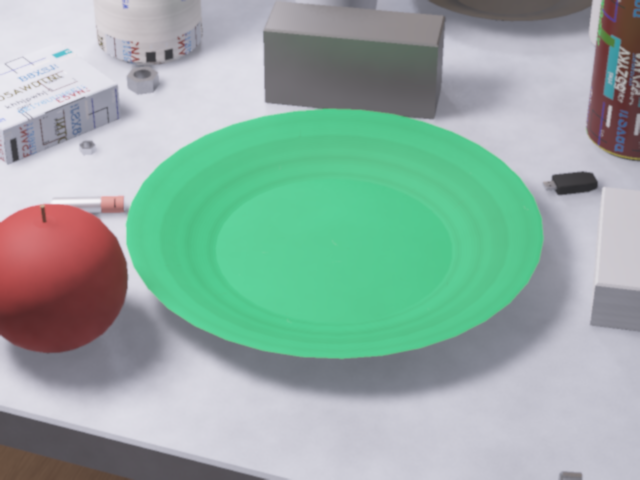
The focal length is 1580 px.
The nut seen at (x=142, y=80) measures 2.1 centimeters across.
